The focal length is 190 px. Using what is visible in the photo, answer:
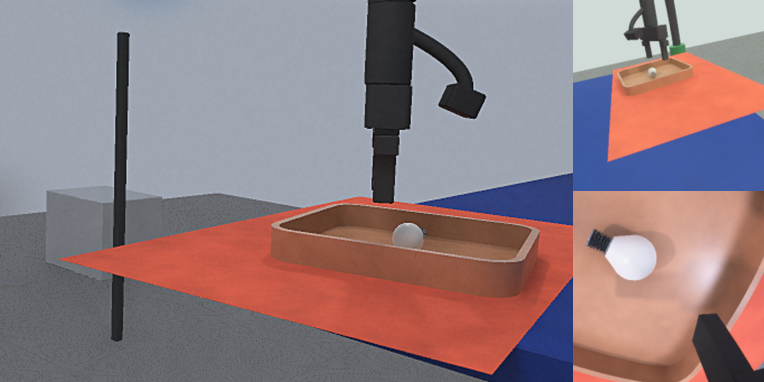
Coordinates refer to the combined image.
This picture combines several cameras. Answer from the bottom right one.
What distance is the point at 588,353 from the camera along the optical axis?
15.8 cm

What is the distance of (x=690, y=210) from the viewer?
0.423ft

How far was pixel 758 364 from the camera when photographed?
0.776ft

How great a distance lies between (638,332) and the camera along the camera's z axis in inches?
6.43

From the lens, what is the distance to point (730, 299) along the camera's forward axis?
15.4 cm

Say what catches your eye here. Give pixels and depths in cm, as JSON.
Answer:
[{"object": "bulb", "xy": [625, 253], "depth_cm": 10.5}]

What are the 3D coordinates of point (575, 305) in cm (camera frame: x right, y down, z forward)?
(-7.5, 1.7, 14.0)

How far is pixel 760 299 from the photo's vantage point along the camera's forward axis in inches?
7.20

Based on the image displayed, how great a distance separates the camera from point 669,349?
0.18 meters

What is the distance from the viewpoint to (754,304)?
0.602 feet
